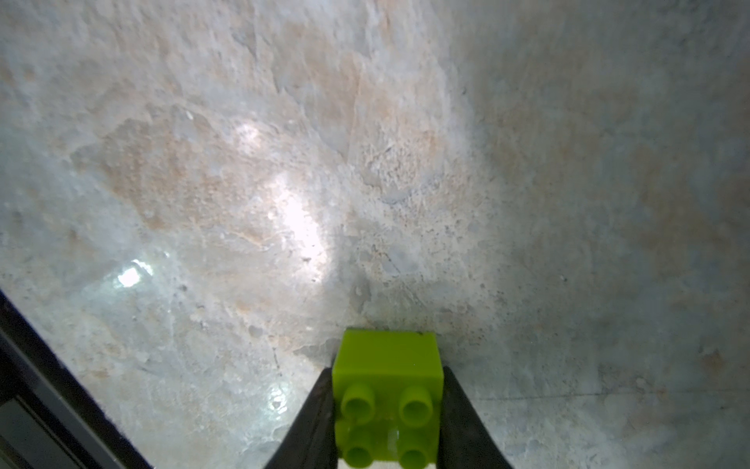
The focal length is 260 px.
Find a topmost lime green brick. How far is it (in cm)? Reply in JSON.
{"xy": [386, 367], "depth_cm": 7.7}
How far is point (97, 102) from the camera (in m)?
0.078
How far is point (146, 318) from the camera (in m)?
0.096
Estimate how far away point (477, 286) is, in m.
0.088
